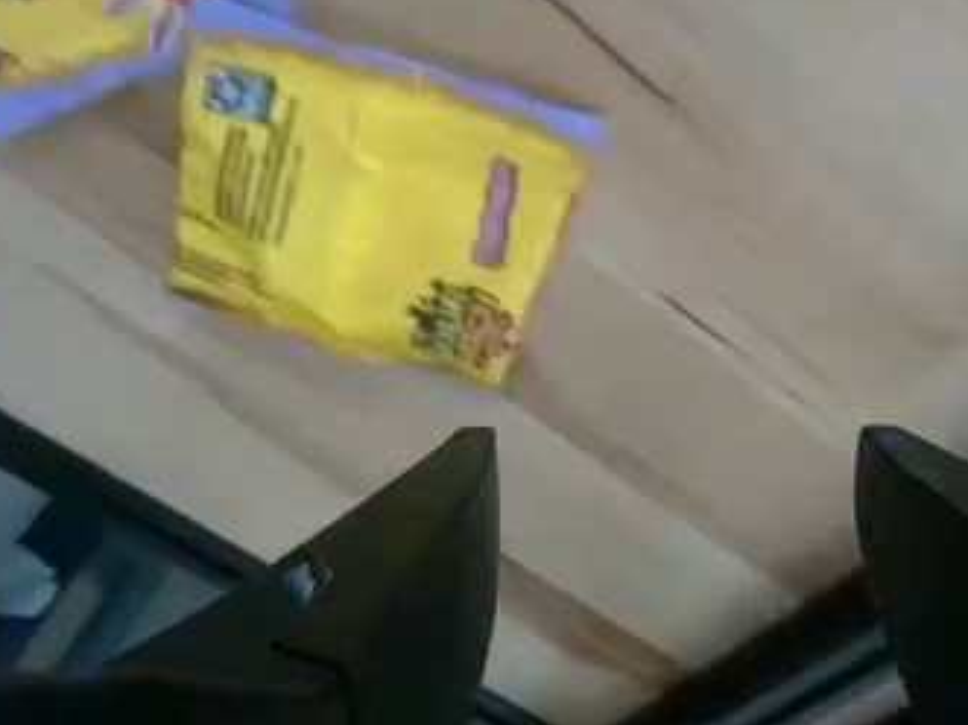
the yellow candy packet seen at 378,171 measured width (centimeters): 8
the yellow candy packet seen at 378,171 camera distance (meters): 0.19
